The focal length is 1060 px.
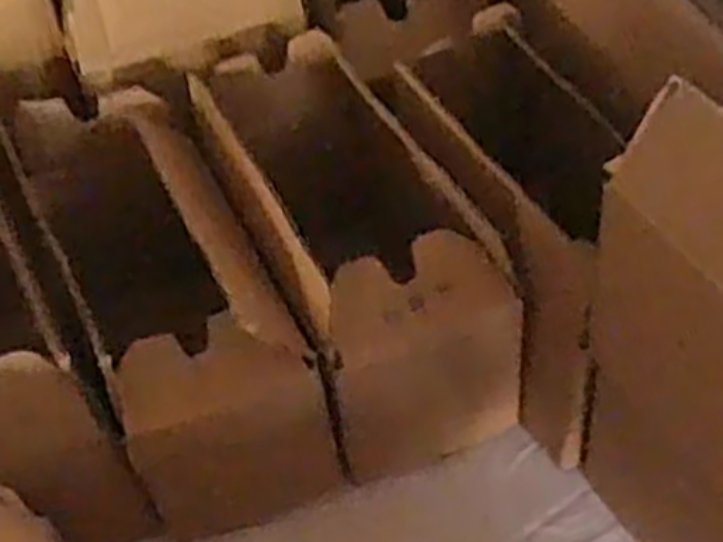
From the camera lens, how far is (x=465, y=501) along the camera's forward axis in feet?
1.827

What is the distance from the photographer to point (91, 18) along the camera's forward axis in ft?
1.784

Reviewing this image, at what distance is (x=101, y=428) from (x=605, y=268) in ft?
0.750

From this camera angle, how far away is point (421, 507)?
550mm

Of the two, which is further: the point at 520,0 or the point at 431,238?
the point at 520,0

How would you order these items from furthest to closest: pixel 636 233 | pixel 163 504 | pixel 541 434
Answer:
pixel 541 434
pixel 163 504
pixel 636 233

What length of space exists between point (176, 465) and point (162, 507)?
0.028 meters

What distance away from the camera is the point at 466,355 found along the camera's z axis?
1.698 ft

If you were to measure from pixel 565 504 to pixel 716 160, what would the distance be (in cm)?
27.1

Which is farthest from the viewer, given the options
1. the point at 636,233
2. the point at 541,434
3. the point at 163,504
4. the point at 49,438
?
the point at 541,434

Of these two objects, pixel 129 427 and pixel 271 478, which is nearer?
pixel 129 427

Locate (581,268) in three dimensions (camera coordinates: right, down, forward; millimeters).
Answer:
(93, -1, 450)

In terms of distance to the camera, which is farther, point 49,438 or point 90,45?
point 90,45

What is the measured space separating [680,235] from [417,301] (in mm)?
161

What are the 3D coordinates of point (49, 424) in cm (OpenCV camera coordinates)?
(-13.5, 6.7, 46.0)

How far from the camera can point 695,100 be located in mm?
345

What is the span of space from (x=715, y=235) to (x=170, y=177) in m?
0.264

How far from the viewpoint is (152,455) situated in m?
0.487

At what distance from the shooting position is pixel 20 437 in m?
0.457

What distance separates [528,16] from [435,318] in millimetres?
188

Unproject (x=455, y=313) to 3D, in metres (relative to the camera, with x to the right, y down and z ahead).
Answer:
(0.045, 0.020, 0.507)

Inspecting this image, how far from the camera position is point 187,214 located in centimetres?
49.4

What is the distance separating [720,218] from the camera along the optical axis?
0.345m
